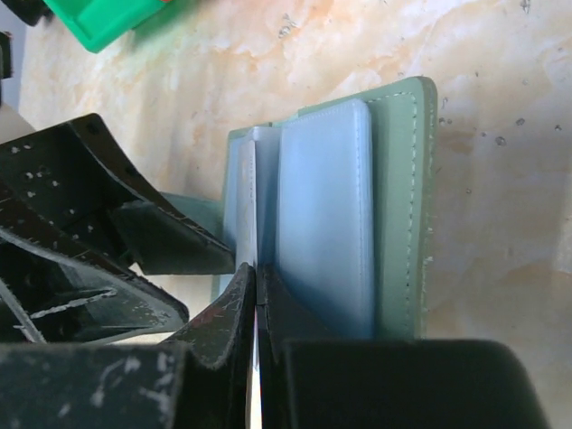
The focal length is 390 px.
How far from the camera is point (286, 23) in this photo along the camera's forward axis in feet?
0.653

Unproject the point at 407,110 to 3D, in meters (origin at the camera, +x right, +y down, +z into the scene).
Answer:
(0.029, -0.025, 0.096)

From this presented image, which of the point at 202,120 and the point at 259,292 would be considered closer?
the point at 259,292

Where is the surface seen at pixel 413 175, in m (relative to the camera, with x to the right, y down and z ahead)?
(0.030, -0.009, 0.093)

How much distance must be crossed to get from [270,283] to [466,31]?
0.109 metres

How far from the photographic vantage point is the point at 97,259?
0.168m

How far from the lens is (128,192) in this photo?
0.207 meters

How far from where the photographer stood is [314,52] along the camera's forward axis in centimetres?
18.5

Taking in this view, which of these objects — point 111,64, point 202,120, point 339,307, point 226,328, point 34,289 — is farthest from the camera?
point 111,64

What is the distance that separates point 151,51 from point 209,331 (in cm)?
28.4

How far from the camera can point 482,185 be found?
0.131 metres

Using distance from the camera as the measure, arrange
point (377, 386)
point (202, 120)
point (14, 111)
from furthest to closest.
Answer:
point (202, 120), point (14, 111), point (377, 386)

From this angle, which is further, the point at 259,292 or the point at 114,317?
the point at 114,317

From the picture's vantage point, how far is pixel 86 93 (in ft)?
1.344

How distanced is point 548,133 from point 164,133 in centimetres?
23.6

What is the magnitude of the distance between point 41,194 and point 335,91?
0.156 metres

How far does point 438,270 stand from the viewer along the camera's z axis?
13.9 centimetres

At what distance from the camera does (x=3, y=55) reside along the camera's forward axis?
0.189 m

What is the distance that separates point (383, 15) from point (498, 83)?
5.7 cm

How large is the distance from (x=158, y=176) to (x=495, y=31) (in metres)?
0.228

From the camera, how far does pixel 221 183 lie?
0.756 ft

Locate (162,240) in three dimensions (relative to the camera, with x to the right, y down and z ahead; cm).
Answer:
(-6.8, 1.4, 21.1)

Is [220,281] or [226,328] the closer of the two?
[226,328]
